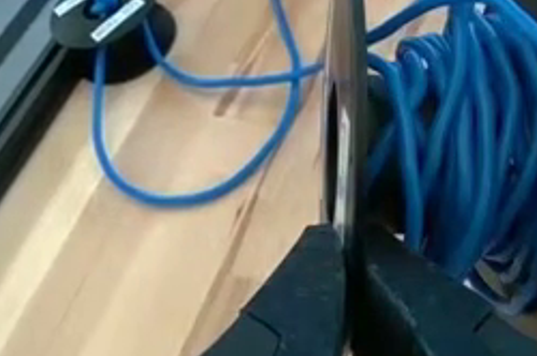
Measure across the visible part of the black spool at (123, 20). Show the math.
True size: about 5.7 cm
Edges: (68, 48), (157, 4)
Size in pixels = sqrt((157 - 68)^2 + (48 - 4)^2) = 99 px
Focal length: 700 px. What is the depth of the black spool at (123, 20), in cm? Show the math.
Depth = focal length * true size / size in pixels = 700 * 5.7 / 99 = 40.3 cm
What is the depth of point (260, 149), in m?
0.359
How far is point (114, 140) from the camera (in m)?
0.394
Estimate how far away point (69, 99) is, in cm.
42.1
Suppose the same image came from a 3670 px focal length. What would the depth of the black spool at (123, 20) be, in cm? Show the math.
Depth = focal length * true size / size in pixels = 3670 * 5.7 / 99 = 211.3 cm
